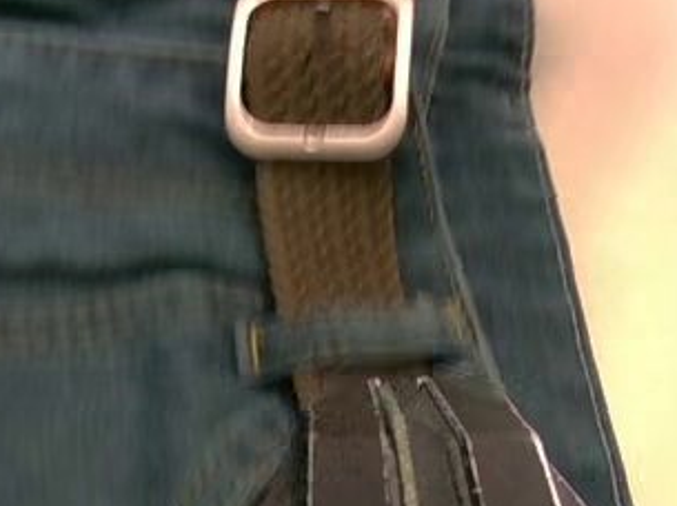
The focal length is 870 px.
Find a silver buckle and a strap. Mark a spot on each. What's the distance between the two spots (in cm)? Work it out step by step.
Silver buckle: pixel (260, 140), depth ≈ 17.8 cm
Strap: pixel (320, 63), depth ≈ 18.1 cm
Gap across the image ≈ 2.1 cm
Depth gap = 18.1 − 17.8 = 0.3 cm
Total distance = √(gap across the image² + depth gap²) = √(2.1² + 0.3²) = 2.1 cm
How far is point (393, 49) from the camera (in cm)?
18.1
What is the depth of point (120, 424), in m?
0.167
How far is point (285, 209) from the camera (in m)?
0.178
